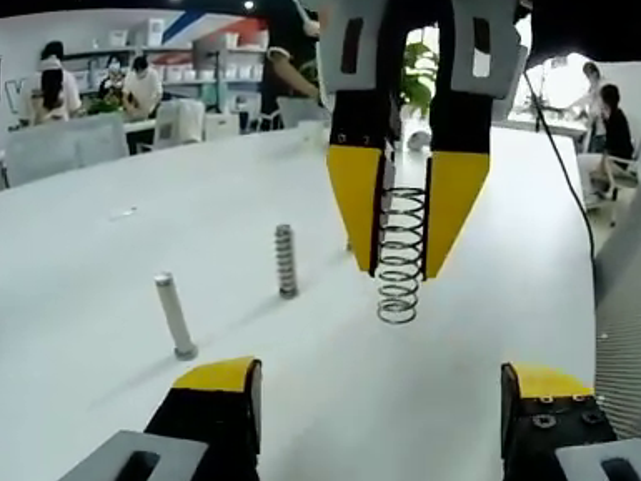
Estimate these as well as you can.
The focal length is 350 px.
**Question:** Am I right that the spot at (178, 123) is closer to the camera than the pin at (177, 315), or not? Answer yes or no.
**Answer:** no

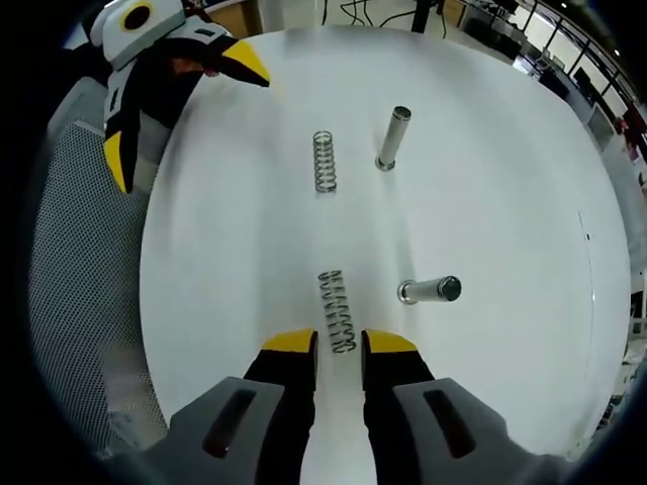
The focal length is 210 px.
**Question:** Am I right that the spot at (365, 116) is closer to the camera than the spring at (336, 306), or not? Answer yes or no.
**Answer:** no

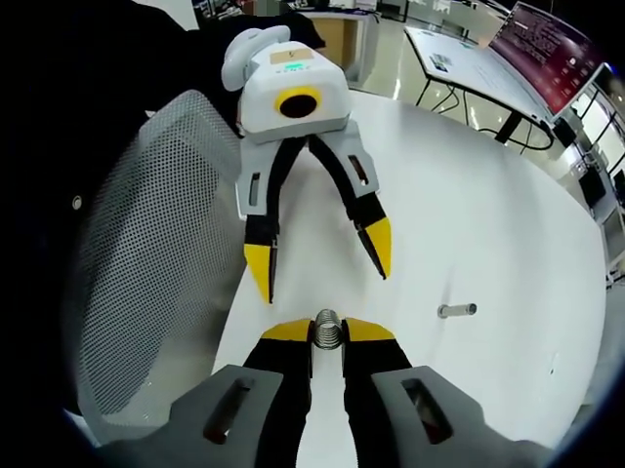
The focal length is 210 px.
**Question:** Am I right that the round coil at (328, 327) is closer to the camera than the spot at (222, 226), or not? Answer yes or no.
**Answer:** yes

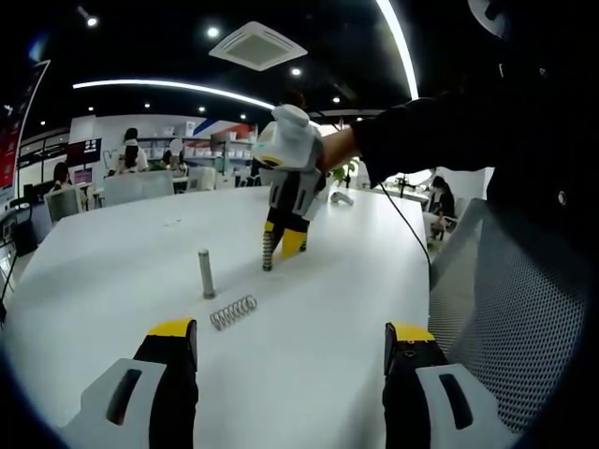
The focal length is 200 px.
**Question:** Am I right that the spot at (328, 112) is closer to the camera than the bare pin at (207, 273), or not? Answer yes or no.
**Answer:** no

